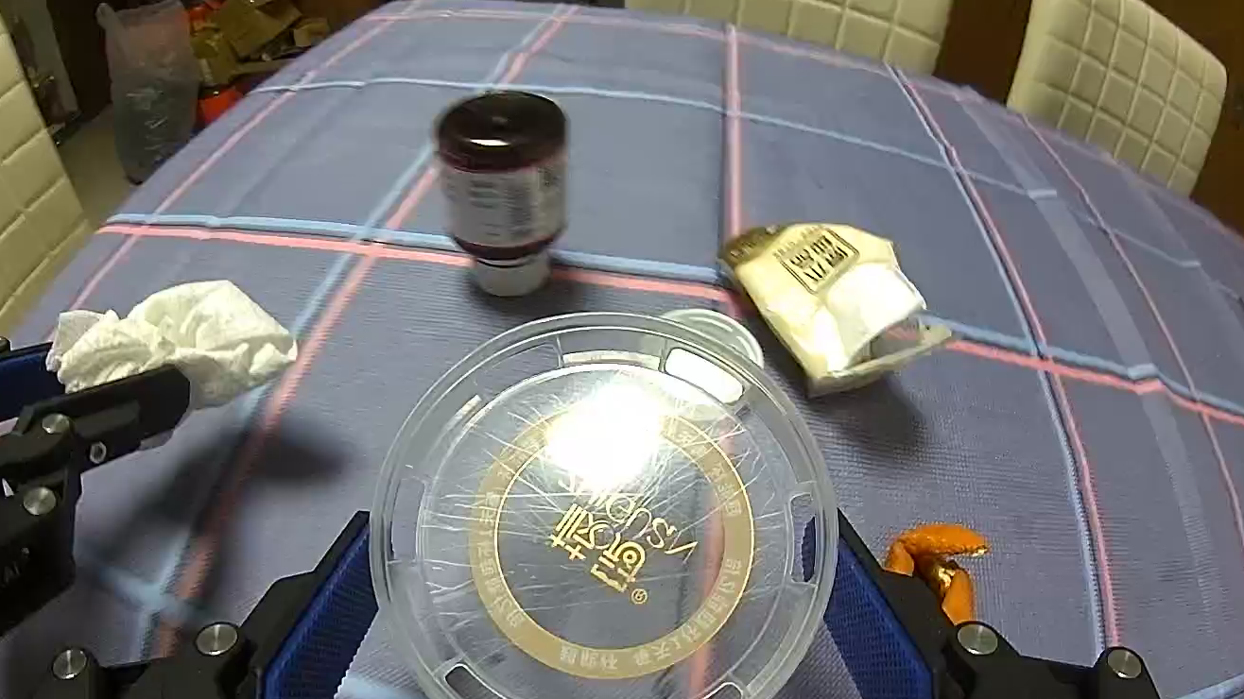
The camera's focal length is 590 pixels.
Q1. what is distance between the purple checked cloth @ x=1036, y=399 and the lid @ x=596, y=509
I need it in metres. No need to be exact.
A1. 0.21m

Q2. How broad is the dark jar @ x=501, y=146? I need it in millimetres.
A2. 39mm

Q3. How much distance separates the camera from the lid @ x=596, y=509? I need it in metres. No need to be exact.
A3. 0.11m

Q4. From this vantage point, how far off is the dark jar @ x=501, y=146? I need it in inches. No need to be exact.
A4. 6in

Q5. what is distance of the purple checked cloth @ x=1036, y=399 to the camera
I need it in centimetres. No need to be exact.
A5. 20cm

